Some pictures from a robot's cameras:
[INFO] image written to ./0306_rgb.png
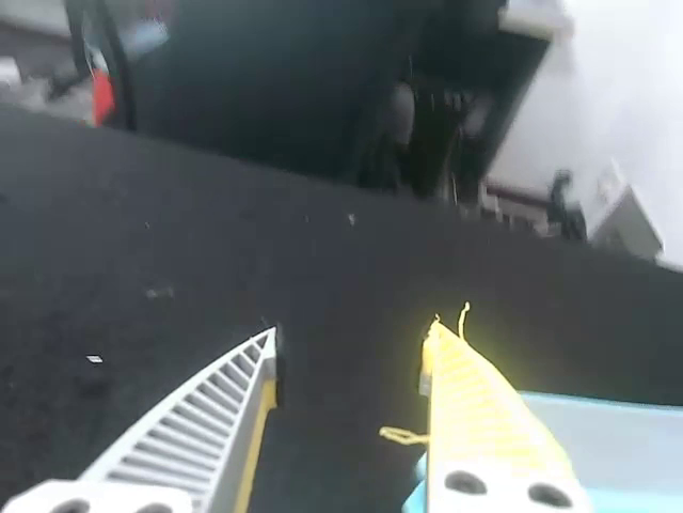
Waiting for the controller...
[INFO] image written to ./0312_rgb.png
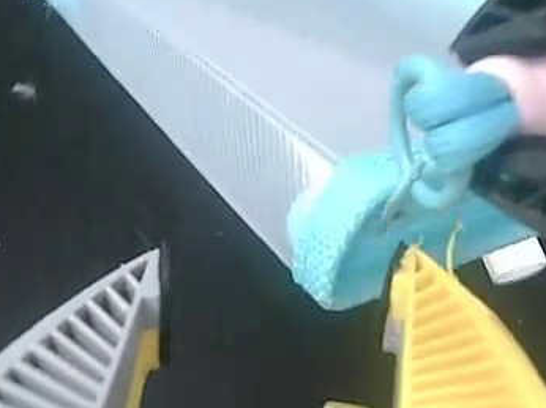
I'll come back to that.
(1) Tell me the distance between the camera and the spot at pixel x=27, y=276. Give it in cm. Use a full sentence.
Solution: The z-distance from the camera to the spot at pixel x=27, y=276 is 26.8 centimeters.
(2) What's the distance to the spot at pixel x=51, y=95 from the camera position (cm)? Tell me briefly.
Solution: The spot at pixel x=51, y=95 sits 30.1 centimeters from the camera.
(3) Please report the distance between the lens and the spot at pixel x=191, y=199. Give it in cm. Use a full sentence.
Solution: The camera is separated from the spot at pixel x=191, y=199 by 28.3 centimeters.
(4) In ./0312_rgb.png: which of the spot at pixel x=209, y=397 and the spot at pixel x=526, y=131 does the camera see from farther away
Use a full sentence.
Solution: As for the spot at pixel x=209, y=397 and the spot at pixel x=526, y=131, the farther away is the spot at pixel x=209, y=397.
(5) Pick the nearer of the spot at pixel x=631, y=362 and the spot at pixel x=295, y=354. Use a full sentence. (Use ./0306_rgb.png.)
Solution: Depth-wise, of the spot at pixel x=631, y=362 and the spot at pixel x=295, y=354, the nearer is the spot at pixel x=295, y=354.
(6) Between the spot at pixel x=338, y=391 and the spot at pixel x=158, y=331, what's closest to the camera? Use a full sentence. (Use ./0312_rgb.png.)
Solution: Between the spot at pixel x=338, y=391 and the spot at pixel x=158, y=331, the one that comes first in depth is the spot at pixel x=158, y=331.
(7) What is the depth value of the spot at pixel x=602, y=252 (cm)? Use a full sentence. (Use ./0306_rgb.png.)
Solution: The distance from the camera to the spot at pixel x=602, y=252 is 48.1 centimeters.
